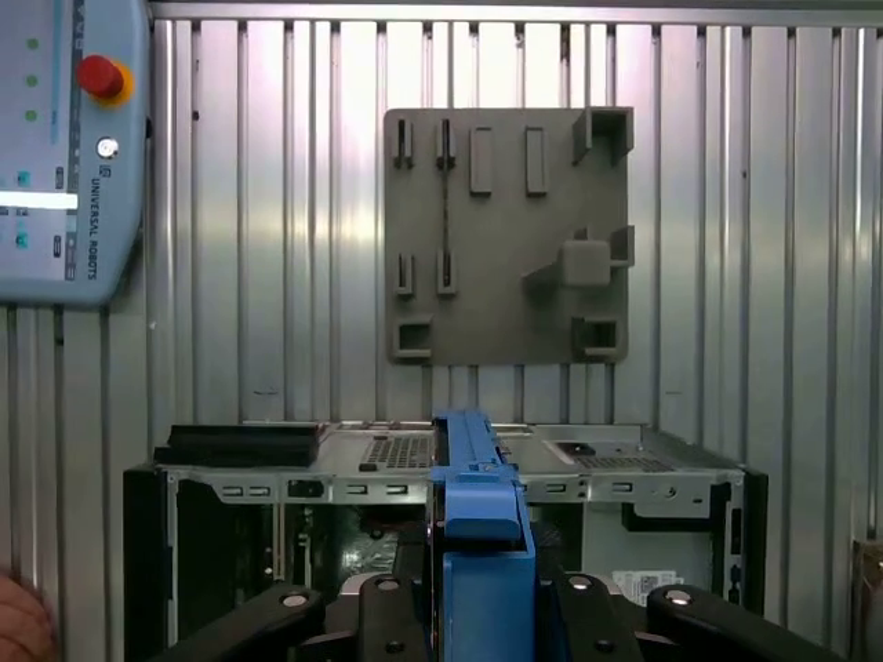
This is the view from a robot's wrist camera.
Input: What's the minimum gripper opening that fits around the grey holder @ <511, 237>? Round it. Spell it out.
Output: Twenty centimetres.
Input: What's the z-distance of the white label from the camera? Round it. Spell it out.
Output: Thirty-two centimetres.
